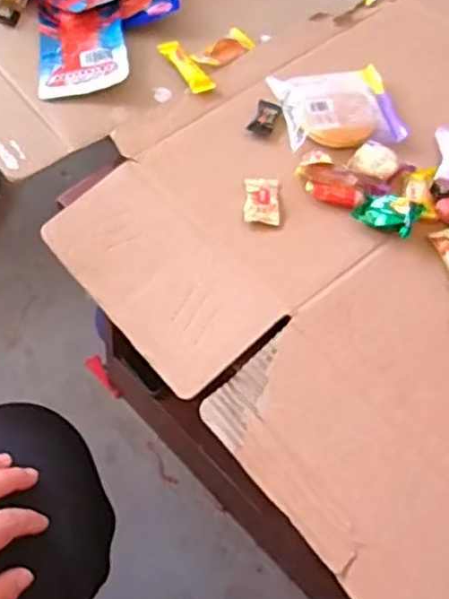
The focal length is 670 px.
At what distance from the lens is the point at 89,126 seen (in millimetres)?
666

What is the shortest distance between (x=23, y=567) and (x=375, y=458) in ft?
0.90

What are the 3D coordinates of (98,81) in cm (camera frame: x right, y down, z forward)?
(-13.3, -23.1, 67.4)

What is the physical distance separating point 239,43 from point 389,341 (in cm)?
37.1

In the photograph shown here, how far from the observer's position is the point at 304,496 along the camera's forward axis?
53.4 centimetres

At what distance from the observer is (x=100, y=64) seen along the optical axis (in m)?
0.68

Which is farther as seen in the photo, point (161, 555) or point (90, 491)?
point (161, 555)

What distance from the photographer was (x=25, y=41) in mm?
713

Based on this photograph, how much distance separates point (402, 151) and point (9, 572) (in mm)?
514

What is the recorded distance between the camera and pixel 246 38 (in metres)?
0.74

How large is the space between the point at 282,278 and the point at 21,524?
0.960ft

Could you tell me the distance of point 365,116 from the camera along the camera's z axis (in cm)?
67.9

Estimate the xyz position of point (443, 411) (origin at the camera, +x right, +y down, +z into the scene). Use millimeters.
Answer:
(165, 84, 565)

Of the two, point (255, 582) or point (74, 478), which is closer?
point (74, 478)

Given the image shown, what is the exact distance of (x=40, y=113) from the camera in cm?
66.7

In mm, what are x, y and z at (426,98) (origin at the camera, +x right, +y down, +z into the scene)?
(211, -217, 738)

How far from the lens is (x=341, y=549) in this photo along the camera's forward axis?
0.52 meters

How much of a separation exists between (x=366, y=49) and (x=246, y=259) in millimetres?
322

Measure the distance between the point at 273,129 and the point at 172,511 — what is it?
566 mm

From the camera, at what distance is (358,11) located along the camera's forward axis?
2.609 feet
